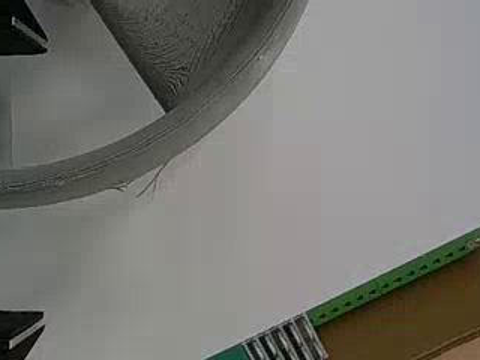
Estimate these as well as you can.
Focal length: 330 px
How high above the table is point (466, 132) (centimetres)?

0.0cm.

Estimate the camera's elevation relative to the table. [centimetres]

23.1cm.

